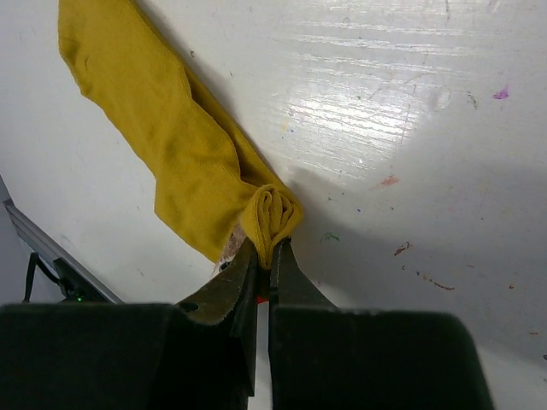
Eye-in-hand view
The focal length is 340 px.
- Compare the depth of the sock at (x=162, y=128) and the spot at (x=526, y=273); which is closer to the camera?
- The spot at (x=526, y=273)
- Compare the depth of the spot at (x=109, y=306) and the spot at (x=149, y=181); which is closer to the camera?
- The spot at (x=109, y=306)
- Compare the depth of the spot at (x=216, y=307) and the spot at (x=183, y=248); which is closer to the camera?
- The spot at (x=216, y=307)
